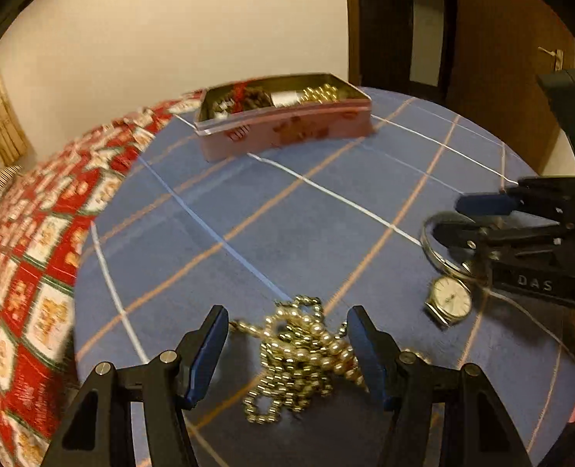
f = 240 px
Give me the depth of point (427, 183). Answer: about 7.8 in
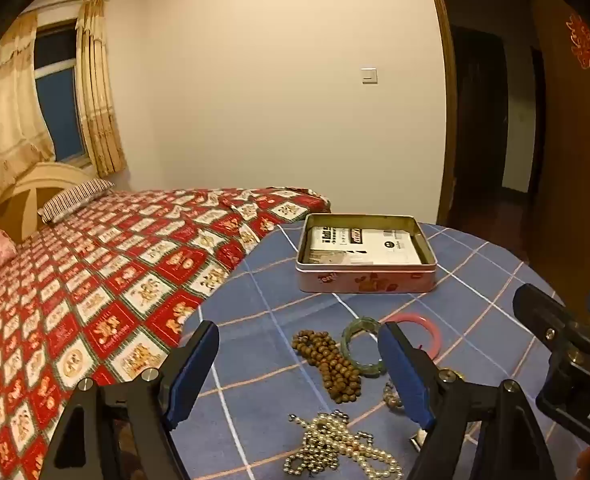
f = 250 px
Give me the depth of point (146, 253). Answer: about 18.9 in
